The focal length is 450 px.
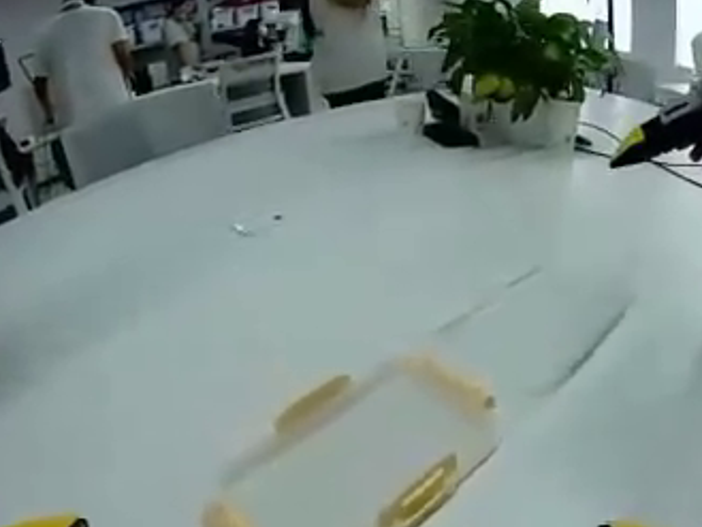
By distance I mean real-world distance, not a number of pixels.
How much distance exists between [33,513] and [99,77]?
2.601 meters

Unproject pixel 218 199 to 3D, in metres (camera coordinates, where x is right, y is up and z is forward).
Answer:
(-0.214, 0.107, 0.712)

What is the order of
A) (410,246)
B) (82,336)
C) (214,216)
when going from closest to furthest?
1. (82,336)
2. (410,246)
3. (214,216)

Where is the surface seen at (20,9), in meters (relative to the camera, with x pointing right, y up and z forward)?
(-3.989, 3.304, 3.780)

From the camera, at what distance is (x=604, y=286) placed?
0.418 meters

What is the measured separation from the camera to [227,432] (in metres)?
0.297

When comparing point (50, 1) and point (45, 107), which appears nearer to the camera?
point (45, 107)

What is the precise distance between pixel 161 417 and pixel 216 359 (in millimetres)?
73

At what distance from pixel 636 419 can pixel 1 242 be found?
3.460 ft

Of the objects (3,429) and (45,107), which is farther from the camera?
(45,107)

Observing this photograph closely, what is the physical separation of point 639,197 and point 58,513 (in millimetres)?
837

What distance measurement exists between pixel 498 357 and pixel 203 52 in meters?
5.971

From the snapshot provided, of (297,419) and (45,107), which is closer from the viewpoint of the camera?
(297,419)

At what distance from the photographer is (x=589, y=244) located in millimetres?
498

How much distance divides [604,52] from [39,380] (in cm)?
103.0

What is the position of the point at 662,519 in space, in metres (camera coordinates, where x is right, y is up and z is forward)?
(0.197, -0.151, 0.197)

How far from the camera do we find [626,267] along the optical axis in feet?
1.477

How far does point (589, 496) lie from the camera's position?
0.225 metres

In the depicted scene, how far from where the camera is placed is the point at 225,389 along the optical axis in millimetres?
336

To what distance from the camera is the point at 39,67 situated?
209.8 cm

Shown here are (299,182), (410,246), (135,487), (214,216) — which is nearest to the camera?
(135,487)

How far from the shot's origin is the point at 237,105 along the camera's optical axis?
331.4 cm

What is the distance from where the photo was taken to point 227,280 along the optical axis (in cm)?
48.1
